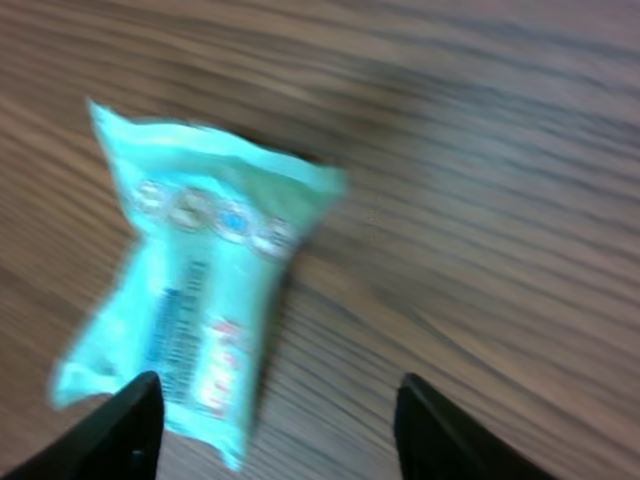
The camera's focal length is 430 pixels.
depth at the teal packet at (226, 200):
0.138 m
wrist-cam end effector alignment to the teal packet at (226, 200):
0.017 m left, then 0.025 m up
